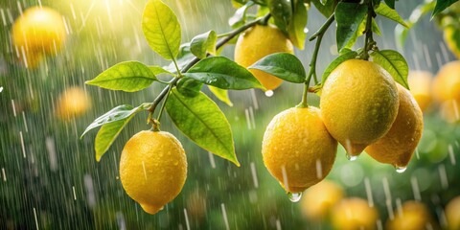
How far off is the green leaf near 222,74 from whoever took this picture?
~0.783 m
